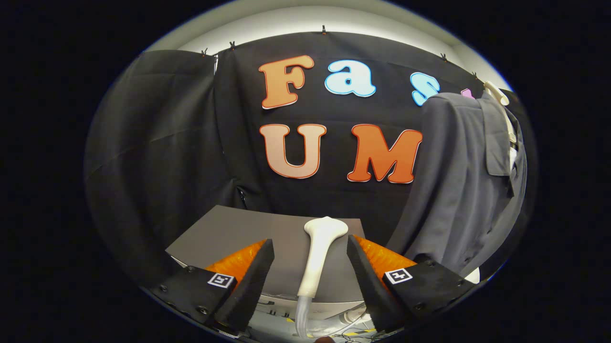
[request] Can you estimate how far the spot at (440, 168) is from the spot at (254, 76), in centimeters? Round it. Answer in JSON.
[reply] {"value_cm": 90}
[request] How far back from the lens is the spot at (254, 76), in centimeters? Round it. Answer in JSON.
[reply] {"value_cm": 63}
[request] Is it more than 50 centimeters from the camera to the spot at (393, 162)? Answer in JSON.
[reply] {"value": true}
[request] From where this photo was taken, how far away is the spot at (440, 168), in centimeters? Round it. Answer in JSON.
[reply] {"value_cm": 15}
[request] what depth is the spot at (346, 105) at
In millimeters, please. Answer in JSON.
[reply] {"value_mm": 661}
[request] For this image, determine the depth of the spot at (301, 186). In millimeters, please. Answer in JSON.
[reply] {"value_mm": 878}
